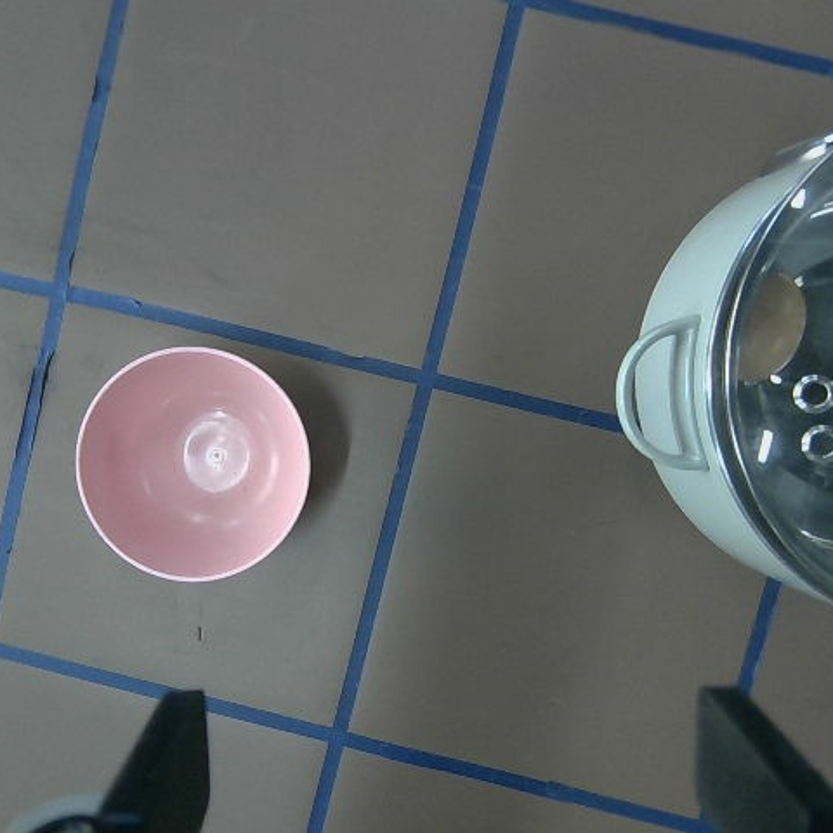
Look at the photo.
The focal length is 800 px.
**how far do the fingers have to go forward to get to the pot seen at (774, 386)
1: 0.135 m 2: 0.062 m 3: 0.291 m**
3

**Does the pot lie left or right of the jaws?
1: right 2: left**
1

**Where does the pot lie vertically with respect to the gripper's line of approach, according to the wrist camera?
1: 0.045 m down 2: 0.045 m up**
2

